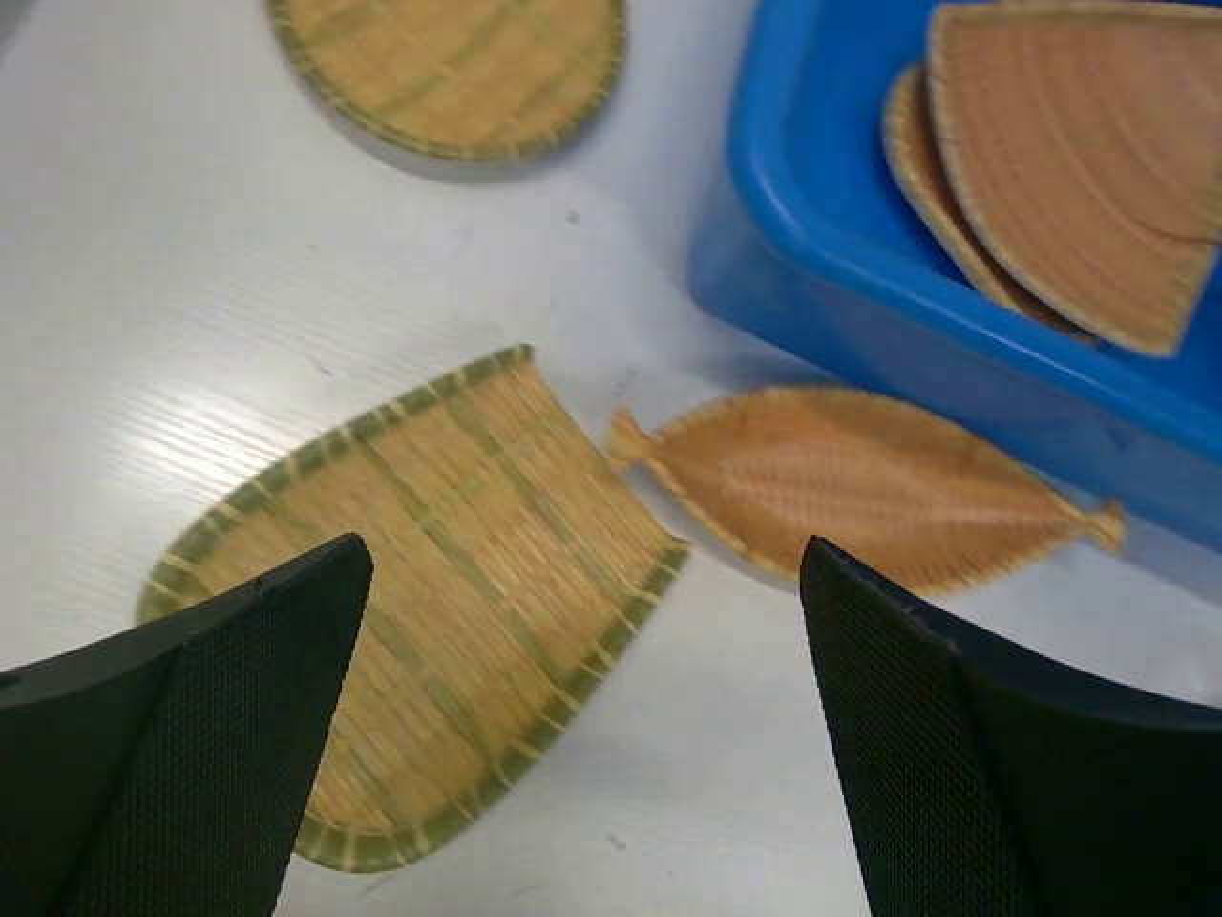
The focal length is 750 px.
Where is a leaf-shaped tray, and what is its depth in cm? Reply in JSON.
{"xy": [524, 564], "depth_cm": 34.6}
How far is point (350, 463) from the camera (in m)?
0.321
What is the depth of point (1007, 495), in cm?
40.6
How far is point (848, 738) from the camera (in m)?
0.116
